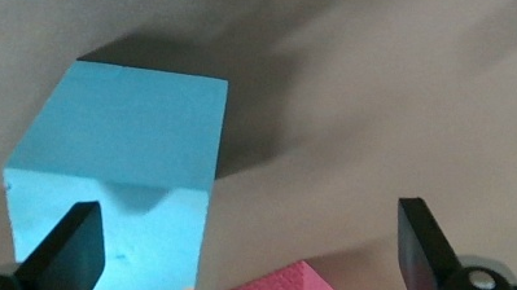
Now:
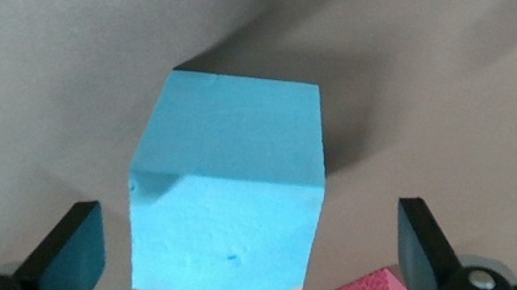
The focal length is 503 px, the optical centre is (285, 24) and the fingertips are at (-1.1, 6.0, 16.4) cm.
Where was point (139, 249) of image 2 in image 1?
[21, 248]
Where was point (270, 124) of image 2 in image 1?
[167, 122]
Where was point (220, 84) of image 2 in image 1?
[124, 77]
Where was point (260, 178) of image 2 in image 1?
[144, 179]
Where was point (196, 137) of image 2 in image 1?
[84, 134]
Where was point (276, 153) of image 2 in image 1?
[166, 153]
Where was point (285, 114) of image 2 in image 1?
[185, 111]
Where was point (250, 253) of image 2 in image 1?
[138, 252]
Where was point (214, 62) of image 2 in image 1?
[125, 53]
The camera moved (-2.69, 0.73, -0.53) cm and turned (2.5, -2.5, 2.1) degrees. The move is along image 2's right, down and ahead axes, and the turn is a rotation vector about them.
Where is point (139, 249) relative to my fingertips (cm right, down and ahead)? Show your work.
In image 1: (21, 248)
Lens distortion: small
Corrected for the turn = (21, 248) rotated by (-2.5, 2.5, -2.1) degrees = (52, 279)
Shift in x = 52 - 139 = -87 px
Pixels from centre = 52 - 285 = -233 px
Depth = (focal length * move right - pixels from centre * move ahead) / shift = (503 * (-2.69) - (-233) * (-0.53)) / (-87) = (-1353.07 - 123.49) / (-87) = -1476.56 / (-87) = 17.0 cm
Right of the camera = (x - centre x) * depth / focal length = (139 - 285) * 17.0 / 503 = -4.9 cm
Down from the camera = (y - centre y) * depth / focal length = (249 - 24) * 17.0 / 503 = 7.6 cm
From the fingertips = (right, down, depth) - fingertips = (-4.9, 7.6, 17.0) - (-1.1, 6.0, 16.4) = (-3.8, 1.6, 0.6) cm
Is that point where the fingertips would close? maybe
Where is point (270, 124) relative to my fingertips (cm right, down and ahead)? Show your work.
In image 1: (167, 122)
Lens distortion: small
Corrected for the turn = (167, 122) rotated by (-2.5, 2.5, -2.1) degrees = (193, 148)
Shift in x = 193 - 270 = -77 px
Pixels from centre = 193 - 285 = -92 px
Depth = (focal length * move right - pixels from centre * move ahead) / shift = (503 * (-2.69) - (-92) * (-0.53)) / (-77) = (-1353.07 - 48.76) / (-77) = -1401.83 / (-77) = 18.2 cm
Right of the camera = (x - centre x) * depth / focal length = (270 - 285) * 18.2 / 503 = -0.5 cm
Down from the camera = (y - centre y) * depth / focal length = (124 - 24) * 18.2 / 503 = 3.6 cm
From the fingertips = (right, down, depth) - fingertips = (-0.5, 3.6, 18.2) - (-1.1, 6.0, 16.4) = (0.6, -2.4, 1.8) cm
Is that point where the fingertips would close? no
